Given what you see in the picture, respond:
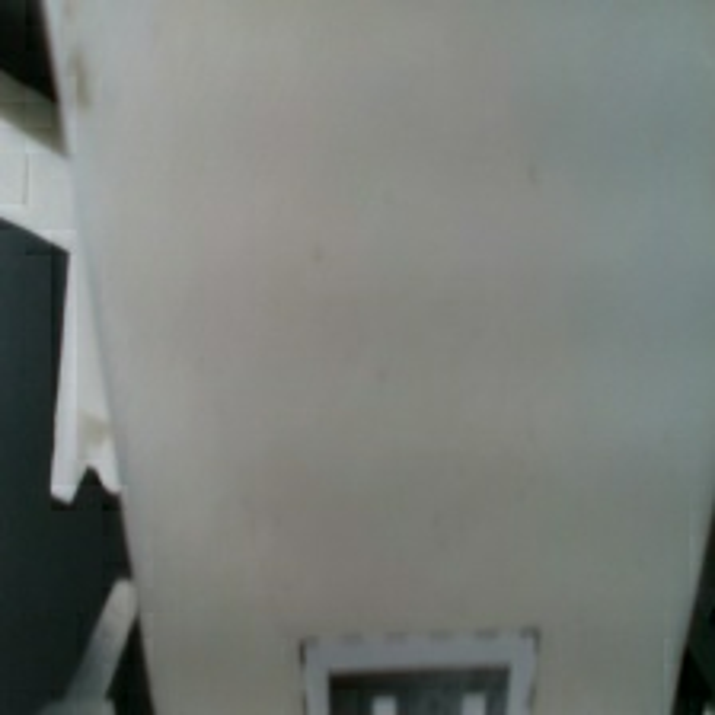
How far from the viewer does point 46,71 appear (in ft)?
0.681

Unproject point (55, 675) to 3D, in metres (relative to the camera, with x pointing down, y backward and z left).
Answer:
(0.101, -0.280, 0.170)

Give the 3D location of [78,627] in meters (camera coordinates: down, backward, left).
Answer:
(0.083, -0.272, 0.153)

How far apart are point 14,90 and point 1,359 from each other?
7.4 cm

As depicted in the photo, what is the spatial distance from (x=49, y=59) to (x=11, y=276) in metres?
0.060

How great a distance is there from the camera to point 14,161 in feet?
0.622

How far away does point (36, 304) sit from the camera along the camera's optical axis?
9.03 inches

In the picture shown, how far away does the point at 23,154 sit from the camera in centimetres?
19.0

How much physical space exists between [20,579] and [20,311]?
3.45 inches

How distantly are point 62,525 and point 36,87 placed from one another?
0.401ft

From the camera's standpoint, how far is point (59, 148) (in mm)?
195

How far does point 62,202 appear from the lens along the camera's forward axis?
194mm

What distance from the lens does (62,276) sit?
0.746 ft

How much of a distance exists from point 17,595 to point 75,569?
34 millimetres

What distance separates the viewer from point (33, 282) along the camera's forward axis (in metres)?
0.227

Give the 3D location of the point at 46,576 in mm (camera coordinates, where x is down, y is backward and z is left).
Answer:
(66, -264, 165)

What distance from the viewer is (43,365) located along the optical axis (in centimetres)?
23.6
